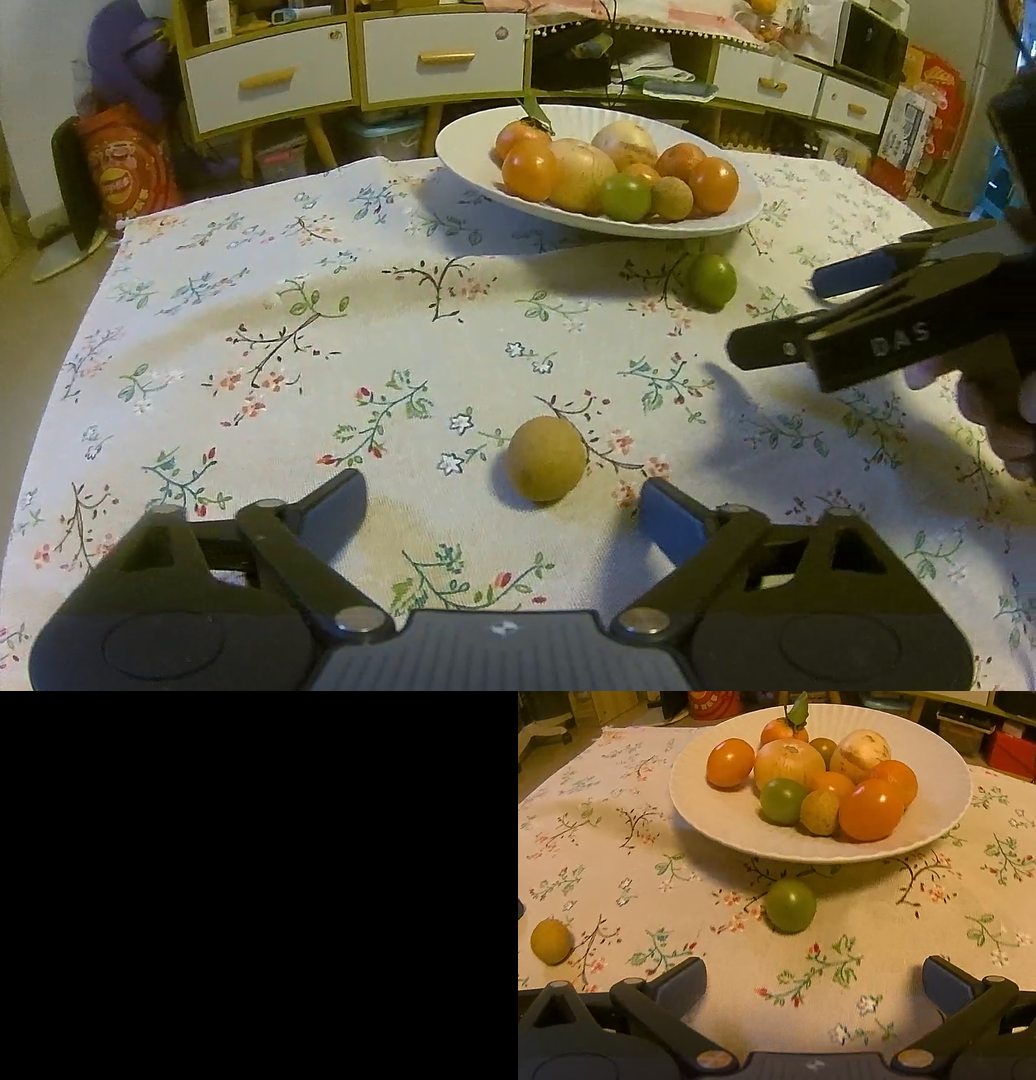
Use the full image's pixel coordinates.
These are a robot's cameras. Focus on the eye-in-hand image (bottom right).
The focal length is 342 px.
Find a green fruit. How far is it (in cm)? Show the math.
Position in the image: (791, 905)
Opposite edges: (778, 881), (802, 930)
Span in pixels = √((802 - 778)² + (930 - 881)²) = 55 px
True span ≈ 2.8 cm
Depth = focal length × true span / span in pixels = 342 × 2.8 / 55 = 17.4 cm
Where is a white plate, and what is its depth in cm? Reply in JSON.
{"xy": [945, 785], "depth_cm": 21.6}
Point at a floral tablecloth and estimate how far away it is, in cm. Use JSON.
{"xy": [1023, 918], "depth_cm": 17.4}
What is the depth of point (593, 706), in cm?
126.4
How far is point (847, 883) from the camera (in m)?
0.193
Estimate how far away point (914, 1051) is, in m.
0.057
